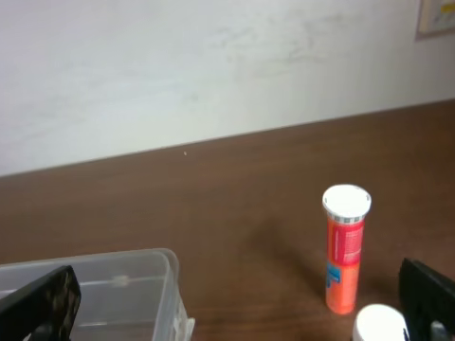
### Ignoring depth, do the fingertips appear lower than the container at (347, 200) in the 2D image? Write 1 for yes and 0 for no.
1.

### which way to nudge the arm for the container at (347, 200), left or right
Right.

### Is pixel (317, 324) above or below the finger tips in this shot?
Below.

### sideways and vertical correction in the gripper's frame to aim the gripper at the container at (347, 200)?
9.0 centimetres to the right / 4.4 centimetres down.

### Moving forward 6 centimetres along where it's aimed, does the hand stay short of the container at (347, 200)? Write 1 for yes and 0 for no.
1

